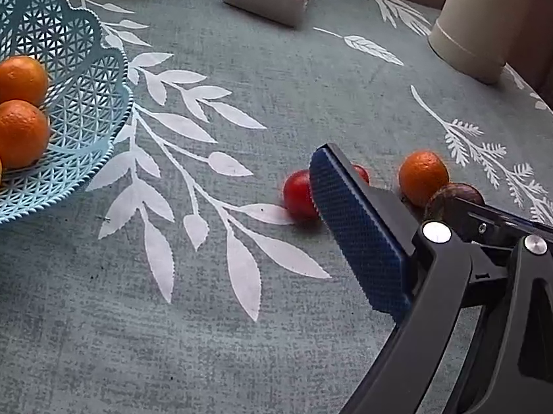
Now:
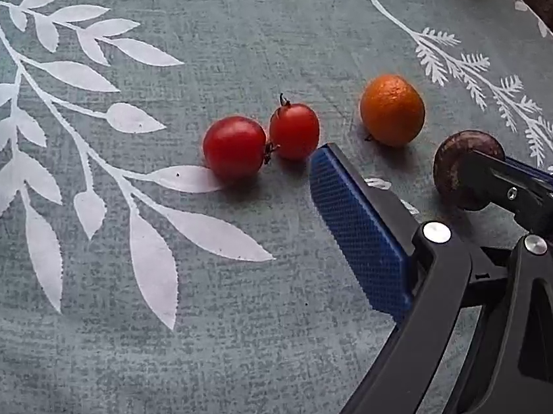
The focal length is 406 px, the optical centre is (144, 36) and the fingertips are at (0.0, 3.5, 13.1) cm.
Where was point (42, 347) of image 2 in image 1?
[156, 328]
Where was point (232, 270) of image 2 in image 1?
[300, 282]
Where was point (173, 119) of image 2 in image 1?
[259, 169]
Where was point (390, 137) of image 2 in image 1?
[420, 198]
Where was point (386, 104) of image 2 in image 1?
[419, 172]
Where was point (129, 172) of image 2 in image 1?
[226, 204]
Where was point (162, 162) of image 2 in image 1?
[251, 199]
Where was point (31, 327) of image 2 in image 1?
[147, 313]
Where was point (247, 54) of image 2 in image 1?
[315, 127]
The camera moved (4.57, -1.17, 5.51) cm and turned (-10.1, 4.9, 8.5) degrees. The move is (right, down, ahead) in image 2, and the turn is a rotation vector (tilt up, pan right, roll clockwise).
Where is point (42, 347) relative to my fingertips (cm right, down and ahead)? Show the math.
In image 1: (156, 328)
Lens distortion: too large to triangulate
Depth by eye ≈ 11.1 cm
Right of the camera ≈ -3.7 cm
Down from the camera ≈ 11.3 cm
Offset = (right, down, depth) − fingertips = (-3.7, 11.3, 11.1) − (0.0, 3.5, 13.1) = (-3.7, 7.8, -2.0) cm
Between the fingers? no
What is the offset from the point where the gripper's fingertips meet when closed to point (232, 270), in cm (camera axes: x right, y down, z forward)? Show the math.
In image 1: (300, 282)
Lens distortion: too large to triangulate
Depth by eye ≈ 14.4 cm
Right of the camera ≈ 3.6 cm
Down from the camera ≈ 9.6 cm
Offset = (right, down, depth) − fingertips = (3.6, 9.6, 14.4) − (0.0, 3.5, 13.1) = (3.6, 6.1, 1.3) cm
Between the fingers? no
